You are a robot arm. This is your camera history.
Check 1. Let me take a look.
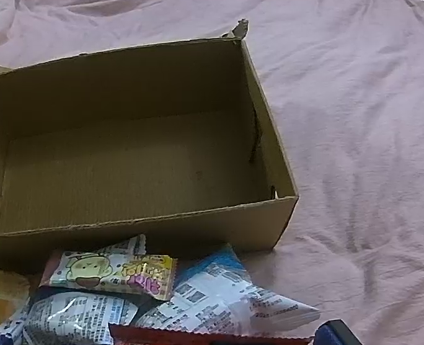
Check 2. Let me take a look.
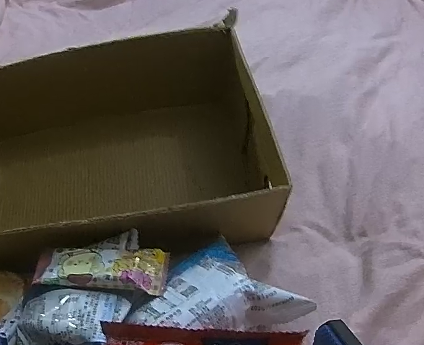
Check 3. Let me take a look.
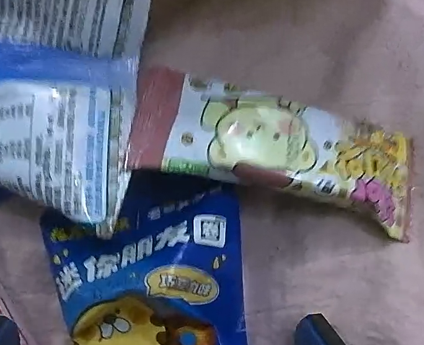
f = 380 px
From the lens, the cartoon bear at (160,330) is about 114 millimetres away.
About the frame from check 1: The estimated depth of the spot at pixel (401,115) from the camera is 504 millimetres.
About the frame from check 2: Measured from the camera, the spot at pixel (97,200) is 355 millimetres away.
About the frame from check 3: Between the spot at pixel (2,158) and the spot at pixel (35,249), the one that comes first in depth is the spot at pixel (2,158).
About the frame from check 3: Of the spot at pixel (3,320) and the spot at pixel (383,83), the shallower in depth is the spot at pixel (3,320).
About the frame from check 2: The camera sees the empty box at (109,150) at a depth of 391 millimetres.
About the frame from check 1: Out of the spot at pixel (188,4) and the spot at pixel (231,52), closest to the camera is the spot at pixel (231,52).
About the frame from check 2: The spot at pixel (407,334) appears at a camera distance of 236 millimetres.
